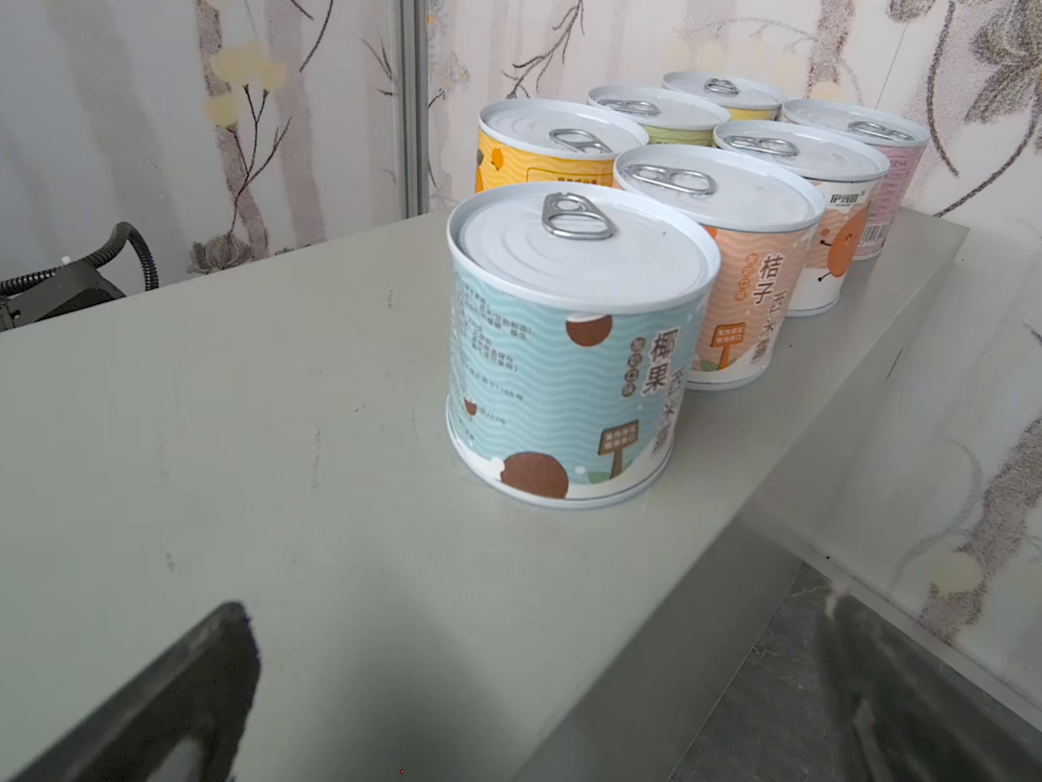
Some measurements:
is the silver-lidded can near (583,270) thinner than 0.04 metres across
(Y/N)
N
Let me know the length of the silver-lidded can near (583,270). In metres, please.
0.094 metres
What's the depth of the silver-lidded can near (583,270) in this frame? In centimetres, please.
14.6 centimetres
